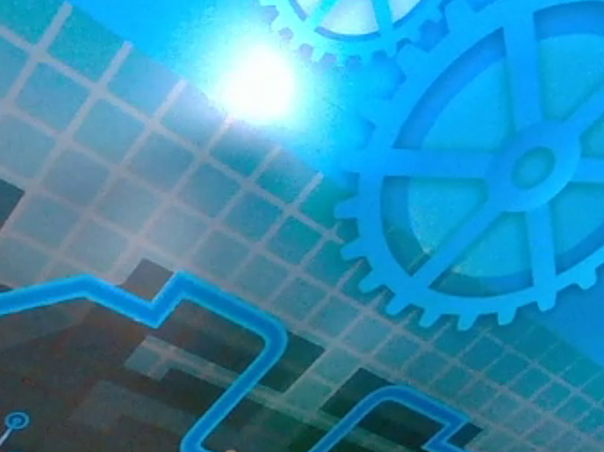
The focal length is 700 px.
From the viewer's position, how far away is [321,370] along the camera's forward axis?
21.90 inches

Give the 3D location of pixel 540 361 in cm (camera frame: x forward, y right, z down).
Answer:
(63.5, 20.7, 12.0)

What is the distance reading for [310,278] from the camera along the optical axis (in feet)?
1.650

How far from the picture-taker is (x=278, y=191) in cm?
45.6

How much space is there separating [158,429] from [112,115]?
0.872 ft

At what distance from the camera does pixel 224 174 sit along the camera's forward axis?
0.436 m

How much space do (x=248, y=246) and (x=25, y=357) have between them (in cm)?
17.2

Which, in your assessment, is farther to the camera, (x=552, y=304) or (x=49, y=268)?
(x=552, y=304)

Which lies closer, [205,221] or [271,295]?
[205,221]

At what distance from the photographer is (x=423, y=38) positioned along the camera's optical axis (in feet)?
1.419

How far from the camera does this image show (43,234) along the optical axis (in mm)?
415

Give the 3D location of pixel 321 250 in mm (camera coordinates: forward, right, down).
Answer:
(493, 13, 17)

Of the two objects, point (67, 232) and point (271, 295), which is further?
point (271, 295)

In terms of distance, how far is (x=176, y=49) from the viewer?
0.385 meters

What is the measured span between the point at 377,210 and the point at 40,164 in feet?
0.741

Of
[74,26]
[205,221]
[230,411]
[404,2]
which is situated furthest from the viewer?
[230,411]

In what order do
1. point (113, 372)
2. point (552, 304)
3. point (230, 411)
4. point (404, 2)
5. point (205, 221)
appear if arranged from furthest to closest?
point (552, 304)
point (230, 411)
point (113, 372)
point (205, 221)
point (404, 2)

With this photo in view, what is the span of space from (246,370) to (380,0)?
279mm

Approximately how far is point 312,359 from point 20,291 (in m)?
0.231

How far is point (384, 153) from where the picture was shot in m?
0.467

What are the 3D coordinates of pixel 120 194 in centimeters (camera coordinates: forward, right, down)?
(41.9, -11.1, -1.9)

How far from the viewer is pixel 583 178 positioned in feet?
1.754

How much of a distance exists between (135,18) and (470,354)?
0.393 meters
